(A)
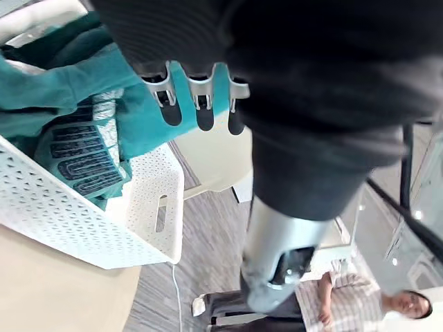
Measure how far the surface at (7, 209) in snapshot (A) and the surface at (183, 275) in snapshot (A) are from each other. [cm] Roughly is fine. 139
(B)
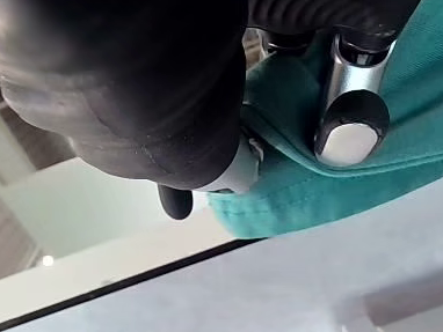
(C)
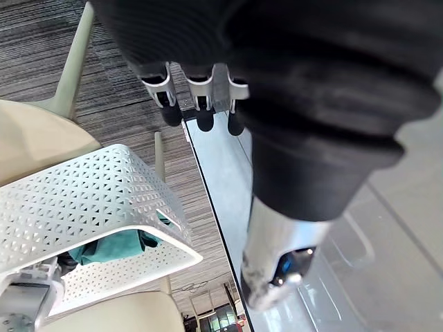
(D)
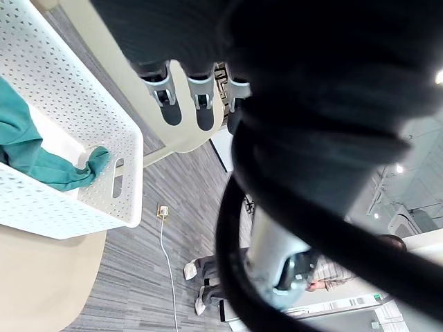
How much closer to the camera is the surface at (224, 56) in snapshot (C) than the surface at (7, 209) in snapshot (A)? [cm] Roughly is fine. 14
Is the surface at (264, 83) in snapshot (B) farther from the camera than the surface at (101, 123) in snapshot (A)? no
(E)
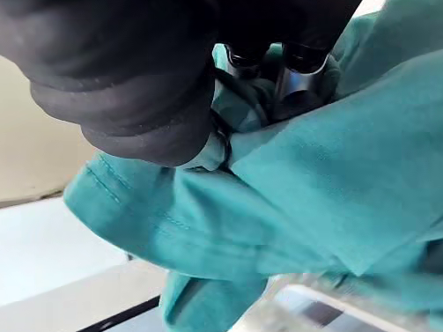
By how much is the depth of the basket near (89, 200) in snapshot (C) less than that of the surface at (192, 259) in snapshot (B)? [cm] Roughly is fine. 8
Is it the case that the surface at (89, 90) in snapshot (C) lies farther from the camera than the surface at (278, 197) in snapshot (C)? yes
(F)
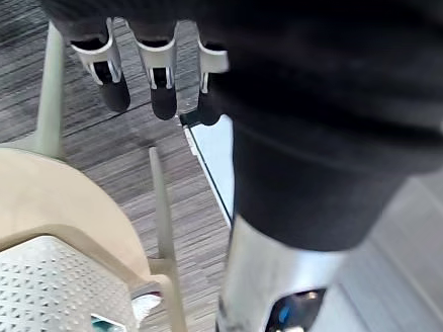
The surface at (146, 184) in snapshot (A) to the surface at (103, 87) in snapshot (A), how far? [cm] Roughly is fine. 32
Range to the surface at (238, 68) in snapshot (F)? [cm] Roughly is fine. 6
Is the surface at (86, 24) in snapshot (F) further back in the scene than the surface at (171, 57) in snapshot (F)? no
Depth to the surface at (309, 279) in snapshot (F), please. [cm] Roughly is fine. 8
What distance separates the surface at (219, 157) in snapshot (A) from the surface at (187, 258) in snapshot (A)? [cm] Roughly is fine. 126
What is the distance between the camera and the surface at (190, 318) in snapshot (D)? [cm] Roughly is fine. 141
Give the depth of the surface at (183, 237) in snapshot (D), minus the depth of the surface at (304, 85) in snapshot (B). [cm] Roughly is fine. 155
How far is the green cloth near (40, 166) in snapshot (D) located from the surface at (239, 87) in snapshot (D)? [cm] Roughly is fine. 37
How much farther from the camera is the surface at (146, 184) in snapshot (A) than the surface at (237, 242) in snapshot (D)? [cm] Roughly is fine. 38
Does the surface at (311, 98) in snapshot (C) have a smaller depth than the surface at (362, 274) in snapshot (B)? yes
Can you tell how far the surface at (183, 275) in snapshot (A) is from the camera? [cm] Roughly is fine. 142
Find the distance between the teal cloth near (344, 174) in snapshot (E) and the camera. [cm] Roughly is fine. 8
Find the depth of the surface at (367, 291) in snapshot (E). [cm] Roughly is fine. 13
